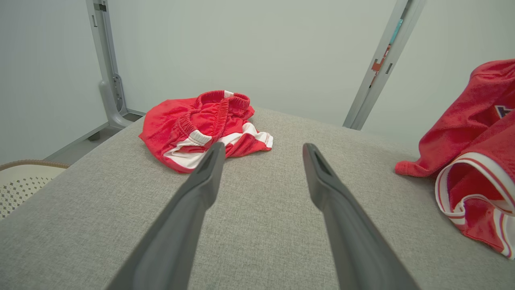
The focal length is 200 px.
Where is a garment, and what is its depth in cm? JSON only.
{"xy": [188, 123], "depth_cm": 24.1}
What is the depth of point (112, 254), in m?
0.168
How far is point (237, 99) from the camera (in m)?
0.315
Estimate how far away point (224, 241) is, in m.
0.191
